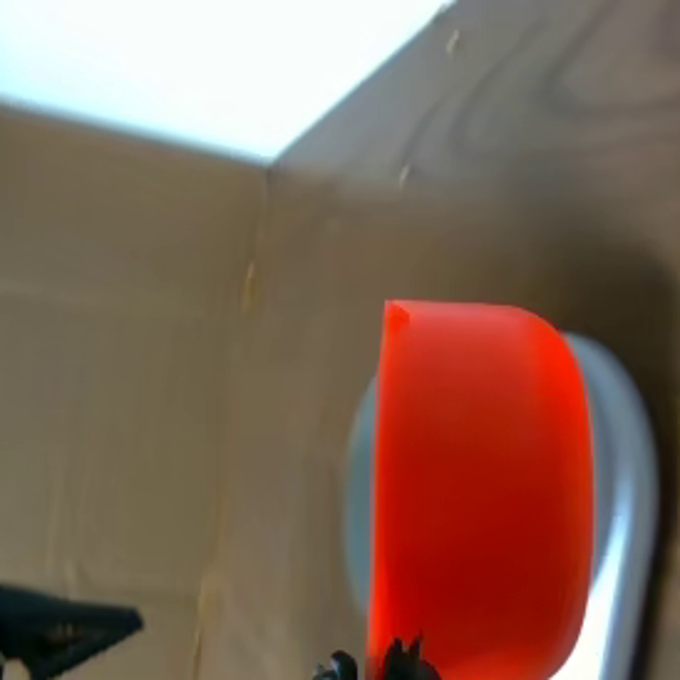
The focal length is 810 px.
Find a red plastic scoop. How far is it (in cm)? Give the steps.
Position in the image: (485, 433)
Opposite edges: (376, 496), (592, 504)
Size in pixels = √((592 - 376)² + (504 - 496)²) = 216 px
Actual size ≈ 3.1 cm
Distance from the camera = focal length · actual size / size in pixels = 810 · 3.1 / 216 = 11.6 cm
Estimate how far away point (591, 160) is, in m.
0.383
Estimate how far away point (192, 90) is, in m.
0.865
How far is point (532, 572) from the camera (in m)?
0.108
